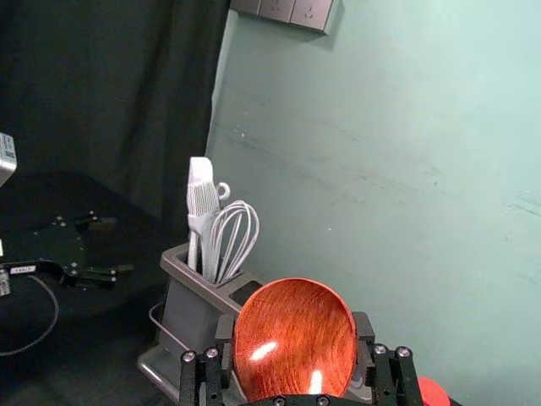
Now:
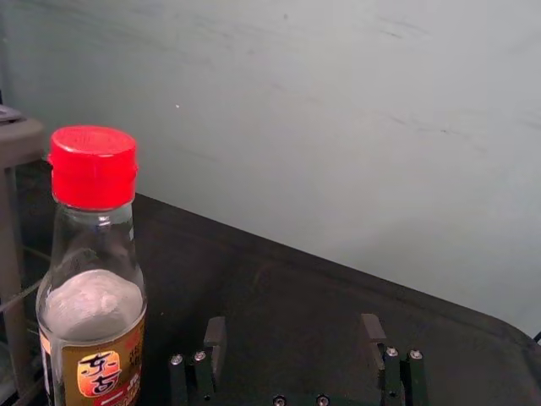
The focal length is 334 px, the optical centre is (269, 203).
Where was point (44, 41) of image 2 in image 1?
[237, 167]
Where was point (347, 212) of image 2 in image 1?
[470, 346]
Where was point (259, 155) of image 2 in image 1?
[393, 280]
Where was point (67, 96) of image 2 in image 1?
hidden
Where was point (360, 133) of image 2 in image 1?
[491, 282]
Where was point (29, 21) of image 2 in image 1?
[231, 153]
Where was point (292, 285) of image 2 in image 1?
out of view
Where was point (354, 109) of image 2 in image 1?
[488, 262]
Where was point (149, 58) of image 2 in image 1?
[315, 192]
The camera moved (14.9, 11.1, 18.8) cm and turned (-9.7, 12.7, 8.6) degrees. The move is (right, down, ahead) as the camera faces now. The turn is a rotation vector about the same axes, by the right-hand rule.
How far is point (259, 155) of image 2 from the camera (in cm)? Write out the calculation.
Match in image 1: (393, 280)
Lens distortion: small
Without the rotation = (393, 280) rotated by (9.7, -12.7, -8.6) degrees = (318, 207)
Disparity in x = 318 - 259 = 59 px
Pixels from centre = 318 - 269 = 49 px
Depth = (focal length * move right - pixels from centre * move ahead) / disparity = (334 * 14.9 - 49 * 18.8) / 59 = (4976.6 - 921.2) / 59 = 4055.4 / 59 = 68.7 cm
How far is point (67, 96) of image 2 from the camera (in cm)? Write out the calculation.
Match in image 1: hidden, so can't triangulate
Depth ~ 72.3 cm
